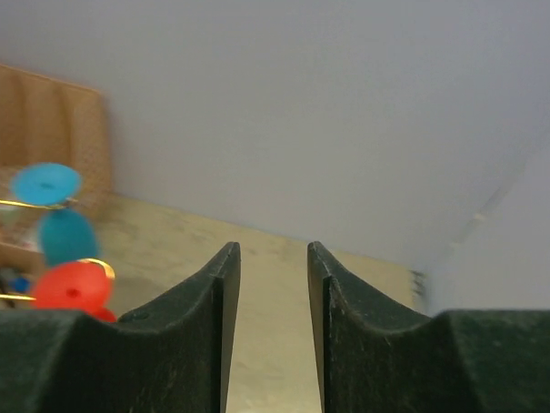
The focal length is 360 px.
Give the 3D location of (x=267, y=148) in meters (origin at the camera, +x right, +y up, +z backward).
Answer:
(-0.015, 0.119, -0.738)

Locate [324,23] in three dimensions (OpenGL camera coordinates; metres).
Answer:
(0.078, 0.290, -0.565)

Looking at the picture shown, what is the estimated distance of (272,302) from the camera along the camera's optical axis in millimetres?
759

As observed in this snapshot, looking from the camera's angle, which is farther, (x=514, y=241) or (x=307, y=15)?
(x=514, y=241)

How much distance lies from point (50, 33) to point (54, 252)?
39.5 centimetres

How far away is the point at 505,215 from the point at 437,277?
9.56 inches

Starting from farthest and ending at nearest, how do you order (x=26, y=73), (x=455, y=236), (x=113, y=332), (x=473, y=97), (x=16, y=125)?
(x=455, y=236)
(x=16, y=125)
(x=26, y=73)
(x=473, y=97)
(x=113, y=332)

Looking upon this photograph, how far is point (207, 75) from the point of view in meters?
0.65

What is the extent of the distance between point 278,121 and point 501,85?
1.276ft

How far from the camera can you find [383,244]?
889 millimetres

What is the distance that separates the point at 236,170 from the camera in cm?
78.7

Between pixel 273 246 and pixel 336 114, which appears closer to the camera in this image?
pixel 336 114

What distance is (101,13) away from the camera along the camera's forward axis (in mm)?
595

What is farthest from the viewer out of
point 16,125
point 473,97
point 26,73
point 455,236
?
point 455,236

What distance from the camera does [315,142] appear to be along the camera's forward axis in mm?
715

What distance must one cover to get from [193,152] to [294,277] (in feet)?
1.18

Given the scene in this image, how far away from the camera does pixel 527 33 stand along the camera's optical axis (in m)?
0.54

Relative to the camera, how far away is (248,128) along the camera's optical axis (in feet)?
2.34

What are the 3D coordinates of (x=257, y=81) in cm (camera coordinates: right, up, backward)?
(-3.1, 22.5, -64.4)

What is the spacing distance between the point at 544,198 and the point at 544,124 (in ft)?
0.45

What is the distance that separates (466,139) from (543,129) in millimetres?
127

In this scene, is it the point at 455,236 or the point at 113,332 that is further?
the point at 455,236

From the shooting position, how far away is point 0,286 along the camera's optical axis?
0.62 m
